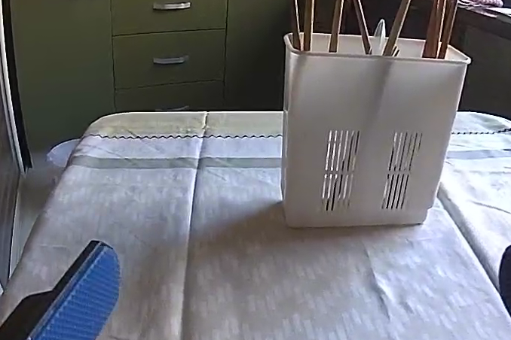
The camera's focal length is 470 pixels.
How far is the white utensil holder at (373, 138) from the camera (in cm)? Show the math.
Actual size: about 13.8 cm
Opposite edges: (283, 129), (450, 133)
Apparent size = sqrt((450 - 283)^2 + (133 - 129)^2) = 167 px
Depth = focal length * actual size / apparent size = 470 * 13.8 / 167 = 38.8 cm
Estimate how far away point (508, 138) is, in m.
0.610
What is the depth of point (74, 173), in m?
0.439
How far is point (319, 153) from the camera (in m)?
0.367
